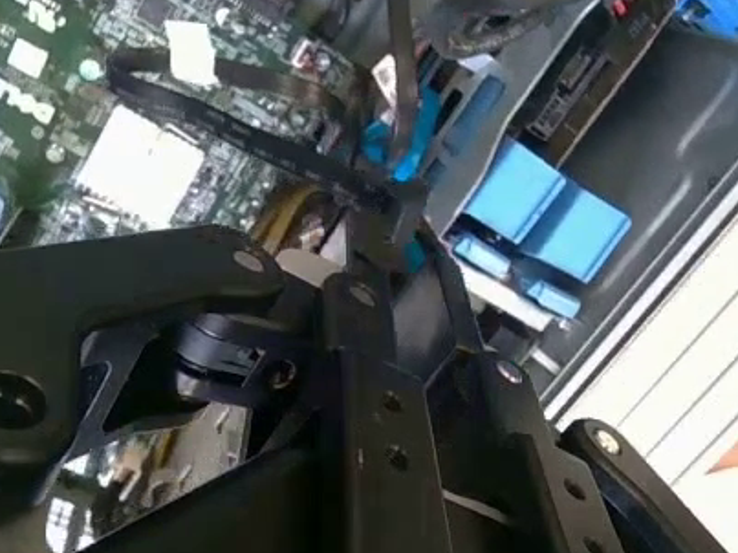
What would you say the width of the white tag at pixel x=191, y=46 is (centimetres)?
1.3 cm
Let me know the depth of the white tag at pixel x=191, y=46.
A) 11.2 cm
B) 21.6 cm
B
